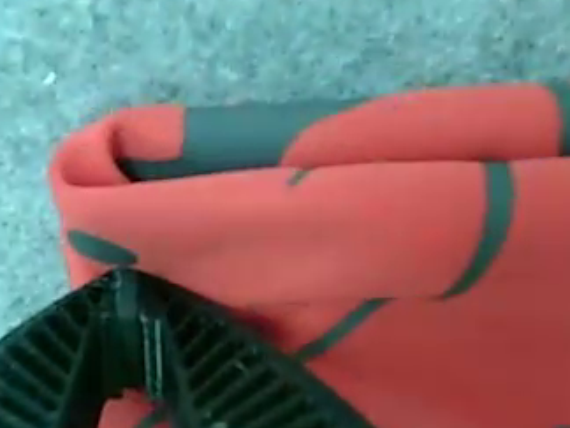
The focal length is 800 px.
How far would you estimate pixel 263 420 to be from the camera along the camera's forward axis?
0.315 ft

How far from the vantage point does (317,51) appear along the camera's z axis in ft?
0.37

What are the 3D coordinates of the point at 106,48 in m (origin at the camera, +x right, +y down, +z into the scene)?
(-0.025, -0.023, 0.108)

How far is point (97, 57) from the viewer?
10.8cm

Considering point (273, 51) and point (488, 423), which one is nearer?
point (273, 51)

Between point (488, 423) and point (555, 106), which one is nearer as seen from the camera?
point (555, 106)

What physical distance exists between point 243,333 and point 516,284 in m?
0.04

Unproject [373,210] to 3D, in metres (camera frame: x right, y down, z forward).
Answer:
(0.012, -0.001, 0.111)

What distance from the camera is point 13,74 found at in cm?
10.7

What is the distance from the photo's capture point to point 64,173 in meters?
0.11

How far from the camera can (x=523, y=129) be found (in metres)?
0.11

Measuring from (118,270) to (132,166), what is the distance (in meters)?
0.02

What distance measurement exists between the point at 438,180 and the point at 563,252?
0.071ft

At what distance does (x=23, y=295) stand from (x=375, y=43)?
0.210 ft

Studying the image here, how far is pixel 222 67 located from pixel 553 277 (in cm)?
5.5

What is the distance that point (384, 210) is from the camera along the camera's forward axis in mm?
111

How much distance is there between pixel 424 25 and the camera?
4.50 inches

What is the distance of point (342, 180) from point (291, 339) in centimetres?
2.8

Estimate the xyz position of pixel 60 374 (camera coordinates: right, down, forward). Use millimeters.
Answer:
(-28, 20, 99)

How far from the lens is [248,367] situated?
10.5cm

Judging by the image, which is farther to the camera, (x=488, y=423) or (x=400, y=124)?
(x=488, y=423)
